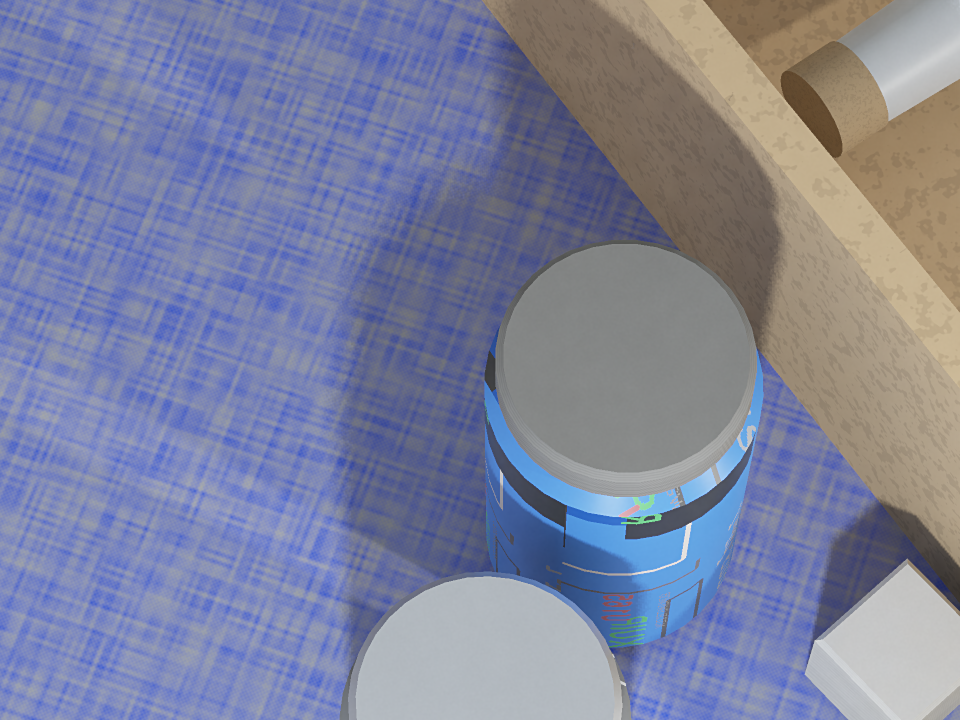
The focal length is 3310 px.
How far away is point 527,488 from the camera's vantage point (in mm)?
857

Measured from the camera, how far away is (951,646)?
36.27 inches

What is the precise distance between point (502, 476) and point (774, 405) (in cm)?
14.2

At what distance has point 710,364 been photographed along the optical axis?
84.1cm

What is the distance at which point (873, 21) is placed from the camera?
97.7 centimetres

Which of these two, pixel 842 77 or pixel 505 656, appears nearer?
pixel 505 656

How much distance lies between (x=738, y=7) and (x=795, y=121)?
152 millimetres

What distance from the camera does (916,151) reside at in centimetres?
101.5

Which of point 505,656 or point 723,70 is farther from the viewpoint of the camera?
point 723,70

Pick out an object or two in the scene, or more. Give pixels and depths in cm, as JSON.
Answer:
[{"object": "jar", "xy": [621, 434], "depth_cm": 83.4}]

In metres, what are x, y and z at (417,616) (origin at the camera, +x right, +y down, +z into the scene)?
(-0.016, 0.065, 0.844)

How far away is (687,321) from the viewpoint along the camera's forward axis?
845 millimetres

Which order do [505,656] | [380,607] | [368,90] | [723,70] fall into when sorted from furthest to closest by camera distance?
[368,90]
[380,607]
[723,70]
[505,656]

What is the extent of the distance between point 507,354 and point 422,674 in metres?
0.08

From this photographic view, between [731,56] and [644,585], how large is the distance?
14.6 cm

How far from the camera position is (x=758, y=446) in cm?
98.2

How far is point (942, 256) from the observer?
1.00 meters

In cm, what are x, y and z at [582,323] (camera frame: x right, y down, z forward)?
(2.6, -0.9, 84.5)
